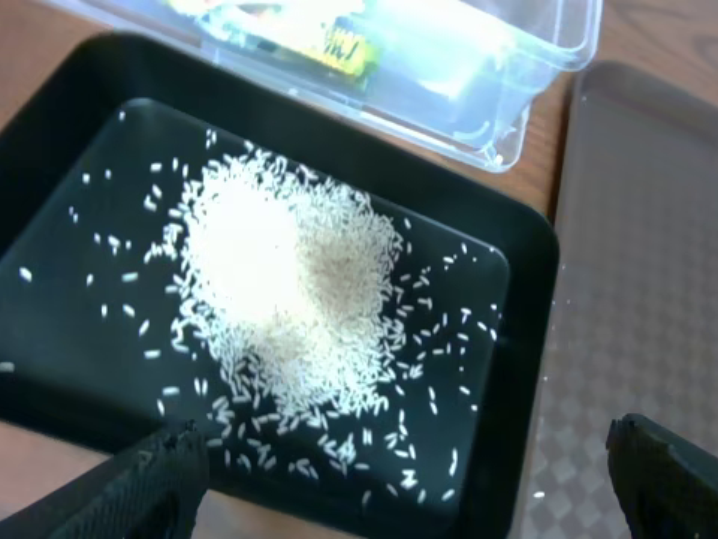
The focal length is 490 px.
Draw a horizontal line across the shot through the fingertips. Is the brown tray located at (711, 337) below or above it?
above

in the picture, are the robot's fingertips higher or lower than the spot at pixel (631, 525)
higher

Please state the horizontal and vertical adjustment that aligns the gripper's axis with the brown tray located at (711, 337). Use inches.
right by 8.3 in / down by 4.6 in

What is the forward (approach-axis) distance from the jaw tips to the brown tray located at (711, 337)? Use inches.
~8.2 in

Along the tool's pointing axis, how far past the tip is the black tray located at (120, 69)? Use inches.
~8.1 in

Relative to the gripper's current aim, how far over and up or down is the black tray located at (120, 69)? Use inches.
left by 6.0 in / up by 2.2 in

